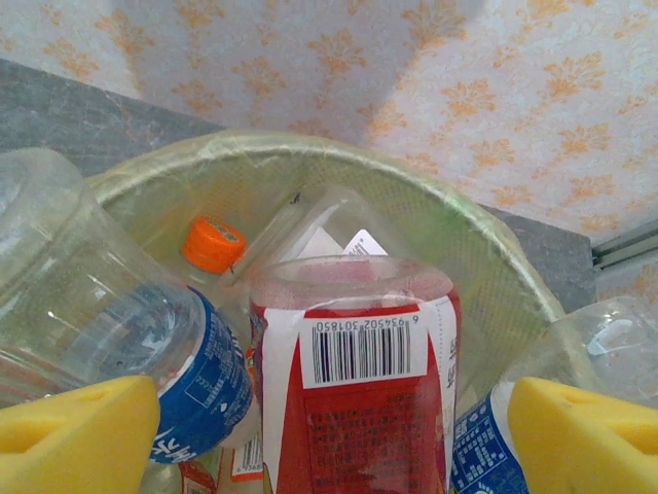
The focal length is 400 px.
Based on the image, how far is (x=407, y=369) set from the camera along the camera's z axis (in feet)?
0.354

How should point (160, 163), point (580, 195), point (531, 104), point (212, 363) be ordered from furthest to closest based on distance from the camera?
point (580, 195) > point (531, 104) > point (160, 163) > point (212, 363)

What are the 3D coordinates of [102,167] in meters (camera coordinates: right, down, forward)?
(-0.263, -0.087, 0.454)

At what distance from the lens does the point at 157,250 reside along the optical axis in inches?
8.18

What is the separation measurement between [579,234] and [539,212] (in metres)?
0.089

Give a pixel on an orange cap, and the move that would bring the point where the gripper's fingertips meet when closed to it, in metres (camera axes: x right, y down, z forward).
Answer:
(213, 245), offset (-0.063, -0.034, 0.115)

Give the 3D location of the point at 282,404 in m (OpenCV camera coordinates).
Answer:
(-0.013, 0.042, 0.105)

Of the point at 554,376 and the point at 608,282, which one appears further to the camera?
the point at 608,282

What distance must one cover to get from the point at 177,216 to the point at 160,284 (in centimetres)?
5.8

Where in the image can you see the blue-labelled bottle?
(123, 340)

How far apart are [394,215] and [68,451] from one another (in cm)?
20.2

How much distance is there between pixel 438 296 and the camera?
11.3 cm

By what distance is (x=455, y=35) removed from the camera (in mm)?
355

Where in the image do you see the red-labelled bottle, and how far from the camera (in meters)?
(355, 412), 0.105 meters

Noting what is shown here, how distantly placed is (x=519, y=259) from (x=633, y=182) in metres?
0.395

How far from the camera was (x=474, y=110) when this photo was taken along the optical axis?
428 mm

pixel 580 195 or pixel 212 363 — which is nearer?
pixel 212 363

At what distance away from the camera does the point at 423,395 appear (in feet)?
0.362

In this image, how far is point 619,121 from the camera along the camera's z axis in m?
0.409

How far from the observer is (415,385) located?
4.30 inches
